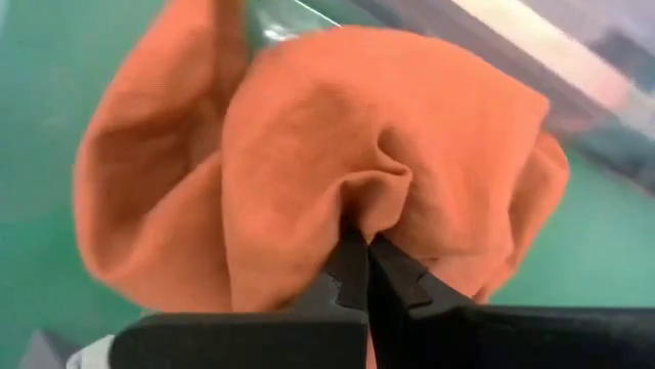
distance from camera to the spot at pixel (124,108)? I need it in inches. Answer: 4.7
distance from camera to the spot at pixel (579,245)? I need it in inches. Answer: 8.0
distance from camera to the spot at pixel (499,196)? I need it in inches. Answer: 4.3
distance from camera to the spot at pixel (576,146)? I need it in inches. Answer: 7.4
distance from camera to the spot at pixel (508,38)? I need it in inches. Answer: 6.7
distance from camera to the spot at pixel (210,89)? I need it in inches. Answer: 5.5
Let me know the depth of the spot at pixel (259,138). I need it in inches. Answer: 3.9
